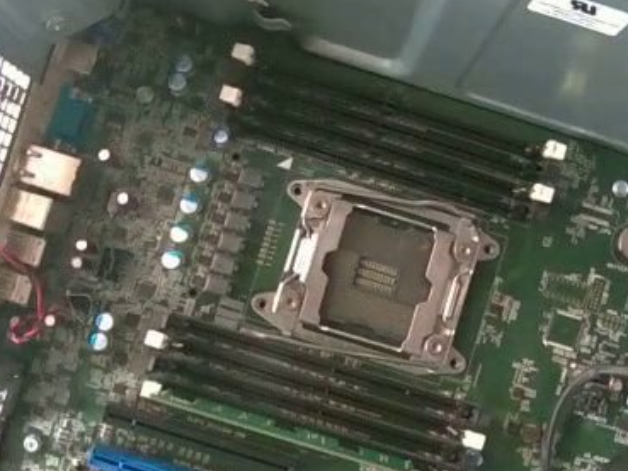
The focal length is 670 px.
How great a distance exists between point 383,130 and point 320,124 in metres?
0.029

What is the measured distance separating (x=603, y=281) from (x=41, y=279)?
261mm

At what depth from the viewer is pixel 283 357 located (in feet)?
1.003

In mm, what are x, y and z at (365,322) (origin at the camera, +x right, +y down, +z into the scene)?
(24, 40, 308)

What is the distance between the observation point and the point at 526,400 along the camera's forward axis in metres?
0.307

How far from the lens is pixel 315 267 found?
1.000ft

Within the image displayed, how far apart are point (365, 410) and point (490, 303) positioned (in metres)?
0.077

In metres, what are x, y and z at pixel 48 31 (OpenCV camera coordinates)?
(-0.101, -0.078, 0.261)

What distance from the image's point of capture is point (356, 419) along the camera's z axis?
304mm

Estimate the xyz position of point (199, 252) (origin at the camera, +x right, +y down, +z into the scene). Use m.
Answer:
(-0.053, 0.008, 0.314)

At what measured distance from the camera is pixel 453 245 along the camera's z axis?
309 millimetres

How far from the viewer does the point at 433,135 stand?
1.032 feet

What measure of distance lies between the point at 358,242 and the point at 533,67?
0.107m

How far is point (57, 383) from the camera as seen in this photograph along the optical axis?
31.0 cm

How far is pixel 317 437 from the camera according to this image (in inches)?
11.52

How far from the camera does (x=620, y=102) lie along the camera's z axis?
26.8 centimetres

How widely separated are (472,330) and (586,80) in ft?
0.396

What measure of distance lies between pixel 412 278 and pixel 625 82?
121mm
